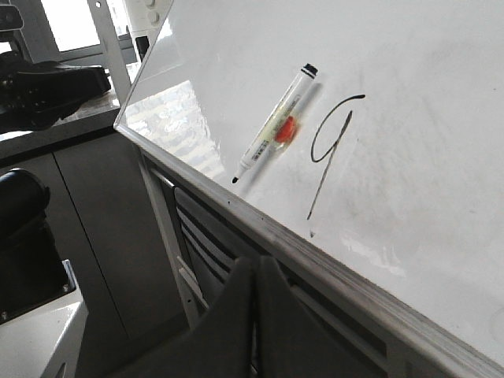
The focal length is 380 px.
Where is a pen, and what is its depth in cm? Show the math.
Location: (300, 86)
Opposite edges: (235, 182), (313, 66)
Apparent span = √((313 − 235)² + (182 − 66)²) = 140 px
Actual span ≈ 14.5 cm
Depth = focal length × actual span / apparent span = 380 × 14.5 / 140 = 39.4 cm
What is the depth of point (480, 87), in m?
0.256
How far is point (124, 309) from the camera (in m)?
1.268
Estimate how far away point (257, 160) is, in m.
0.411
